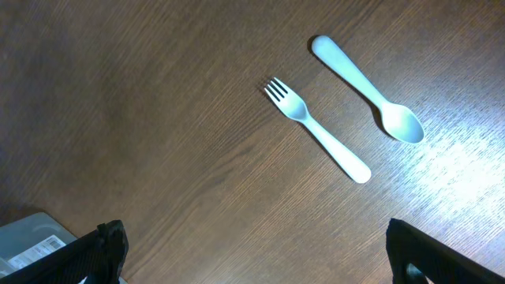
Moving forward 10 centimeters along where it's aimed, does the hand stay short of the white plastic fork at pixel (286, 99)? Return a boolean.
true
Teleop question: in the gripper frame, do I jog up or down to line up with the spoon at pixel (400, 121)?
down
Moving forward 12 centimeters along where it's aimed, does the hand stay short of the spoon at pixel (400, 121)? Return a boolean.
true
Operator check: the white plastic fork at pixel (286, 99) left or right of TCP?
right
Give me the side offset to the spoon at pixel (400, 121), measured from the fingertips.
16.6 centimeters to the right
